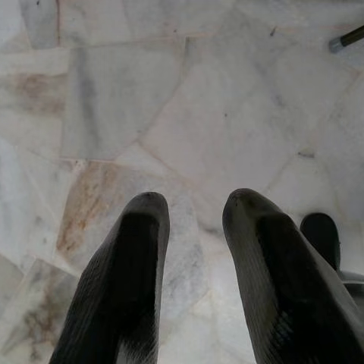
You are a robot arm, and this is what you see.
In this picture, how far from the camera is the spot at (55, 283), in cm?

82.5 cm

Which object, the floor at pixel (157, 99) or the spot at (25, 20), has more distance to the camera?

The spot at (25, 20)

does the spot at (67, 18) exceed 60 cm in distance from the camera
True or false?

True

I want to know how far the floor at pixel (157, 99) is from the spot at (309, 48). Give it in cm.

35.7 cm

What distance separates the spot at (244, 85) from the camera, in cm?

68.9 cm

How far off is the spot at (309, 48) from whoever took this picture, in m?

0.649 m

